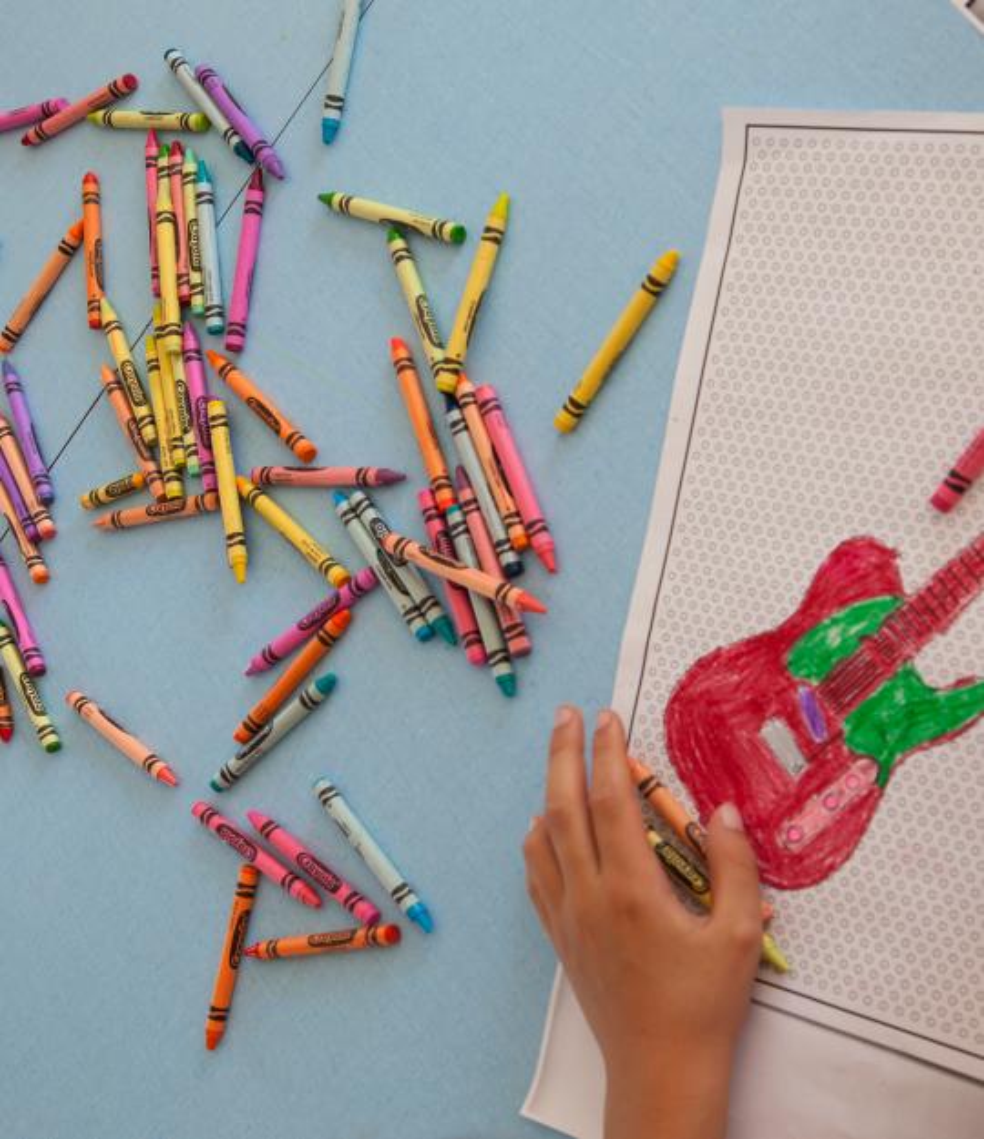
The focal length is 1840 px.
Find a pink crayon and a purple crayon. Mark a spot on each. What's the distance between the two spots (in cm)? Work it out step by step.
Pink crayon: pixel (516, 476), depth ≈ 80.2 cm
Purple crayon: pixel (245, 265), depth ≈ 87.6 cm
Gap across the image ≈ 16.5 cm
Depth gap = 87.6 − 80.2 = 7.4 cm
Distance = √(gap across the image² + depth gap²) = √(16.5² + 7.4²) = 18.1 cm
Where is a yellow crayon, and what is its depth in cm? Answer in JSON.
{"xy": [472, 296], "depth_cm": 81.6}
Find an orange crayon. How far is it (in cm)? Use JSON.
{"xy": [232, 955], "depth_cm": 84.5}
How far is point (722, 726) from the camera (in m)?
0.758
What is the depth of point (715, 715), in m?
0.760
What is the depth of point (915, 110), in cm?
75.1
